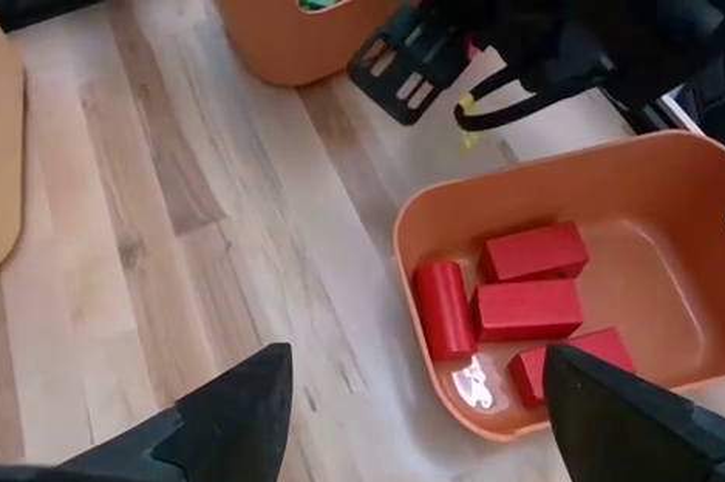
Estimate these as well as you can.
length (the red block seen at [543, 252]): 6.7 centimetres
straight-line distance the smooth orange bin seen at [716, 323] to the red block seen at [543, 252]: 11.5 centimetres
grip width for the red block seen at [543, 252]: 3.2 centimetres
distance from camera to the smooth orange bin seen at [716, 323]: 31.0 centimetres
